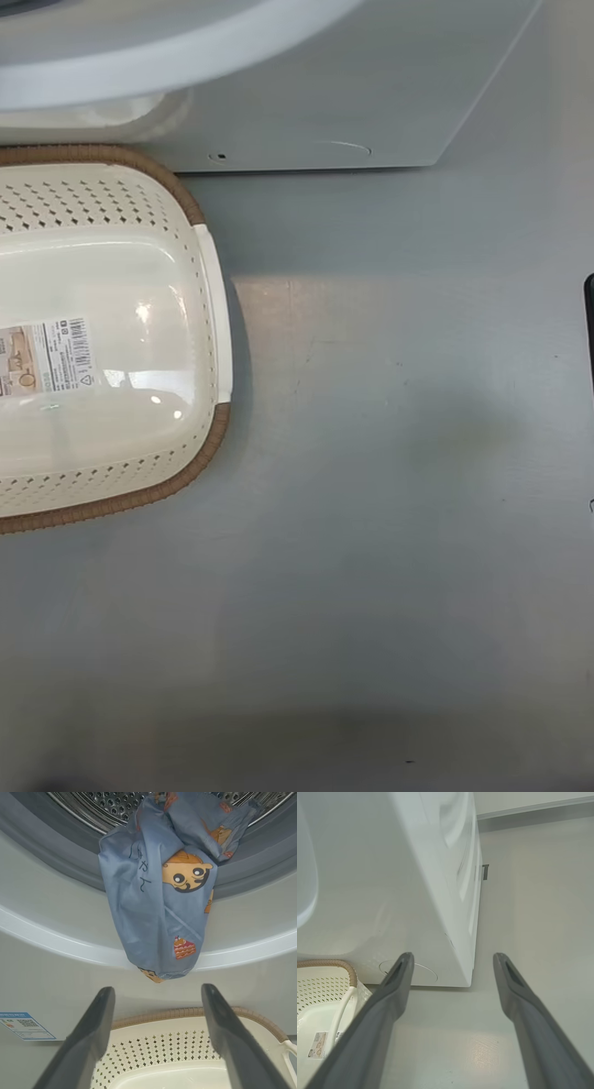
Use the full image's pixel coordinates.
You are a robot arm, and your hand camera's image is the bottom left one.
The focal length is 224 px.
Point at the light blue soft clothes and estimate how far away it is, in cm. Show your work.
Pixel: (158, 914)
Endpoints: (99, 848), (212, 894)
Span in the image = sqrt((212 - 99)**2 + (894 - 848)**2) = 122 px
Physical span ~ 10.0 cm
Distance = focal length * physical span / span in the image = 224 * 10.0 / 122 = 18.4 cm
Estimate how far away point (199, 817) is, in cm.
19.4
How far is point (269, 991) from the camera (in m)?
0.266
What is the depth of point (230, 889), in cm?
18.9
